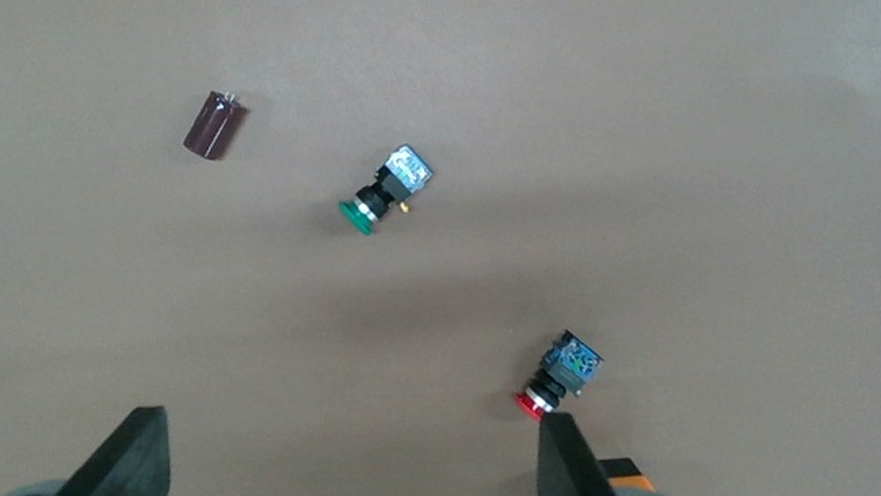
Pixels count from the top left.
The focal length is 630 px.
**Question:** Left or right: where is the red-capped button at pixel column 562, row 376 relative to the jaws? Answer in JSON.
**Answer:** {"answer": "right"}

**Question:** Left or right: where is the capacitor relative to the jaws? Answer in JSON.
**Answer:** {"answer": "left"}

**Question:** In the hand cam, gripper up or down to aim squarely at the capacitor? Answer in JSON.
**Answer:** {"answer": "up"}

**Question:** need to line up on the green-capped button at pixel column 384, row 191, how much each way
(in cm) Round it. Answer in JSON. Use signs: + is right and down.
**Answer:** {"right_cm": 0, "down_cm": -2}

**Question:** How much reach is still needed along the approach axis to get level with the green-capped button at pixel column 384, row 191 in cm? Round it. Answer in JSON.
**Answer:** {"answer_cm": 36}

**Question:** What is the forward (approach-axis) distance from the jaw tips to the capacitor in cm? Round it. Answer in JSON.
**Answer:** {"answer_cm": 36}

